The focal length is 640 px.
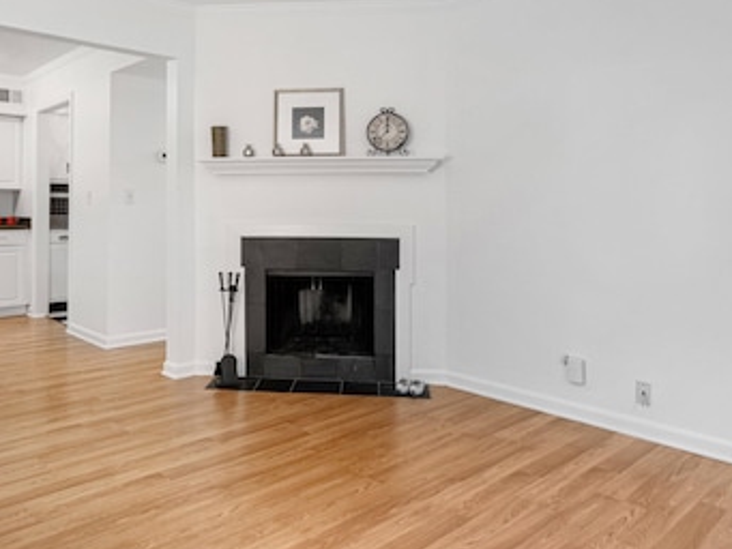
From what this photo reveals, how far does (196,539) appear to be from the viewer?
7.50 feet

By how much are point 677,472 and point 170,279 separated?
305 centimetres

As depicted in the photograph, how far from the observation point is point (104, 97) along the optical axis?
4915 mm

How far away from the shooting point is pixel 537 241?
3.72 meters

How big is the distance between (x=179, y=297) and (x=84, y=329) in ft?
5.39

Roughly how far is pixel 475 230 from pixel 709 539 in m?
1.99

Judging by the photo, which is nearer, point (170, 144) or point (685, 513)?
point (685, 513)

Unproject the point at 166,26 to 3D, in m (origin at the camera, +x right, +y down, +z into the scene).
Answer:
(-1.31, -1.63, 3.90)

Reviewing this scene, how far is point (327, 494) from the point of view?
8.72 feet

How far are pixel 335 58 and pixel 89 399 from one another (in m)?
2.62

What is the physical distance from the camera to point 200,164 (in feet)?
13.6

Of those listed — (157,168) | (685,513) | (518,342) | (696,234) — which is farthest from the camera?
(157,168)

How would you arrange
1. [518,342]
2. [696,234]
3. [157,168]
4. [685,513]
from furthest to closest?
[157,168], [518,342], [696,234], [685,513]

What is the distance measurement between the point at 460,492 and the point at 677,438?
49.4 inches

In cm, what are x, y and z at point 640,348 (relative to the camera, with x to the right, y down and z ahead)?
(136, 35, 341)

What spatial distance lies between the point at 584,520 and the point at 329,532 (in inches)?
37.5

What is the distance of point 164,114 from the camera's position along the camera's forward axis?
5.16 meters

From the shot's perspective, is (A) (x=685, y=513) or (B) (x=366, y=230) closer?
(A) (x=685, y=513)

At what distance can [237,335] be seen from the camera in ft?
14.0

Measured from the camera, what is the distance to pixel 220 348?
4306mm

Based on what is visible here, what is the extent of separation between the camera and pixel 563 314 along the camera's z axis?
144 inches

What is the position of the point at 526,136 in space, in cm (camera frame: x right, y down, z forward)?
(91, -81, 370)

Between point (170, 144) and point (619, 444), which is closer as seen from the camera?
point (619, 444)
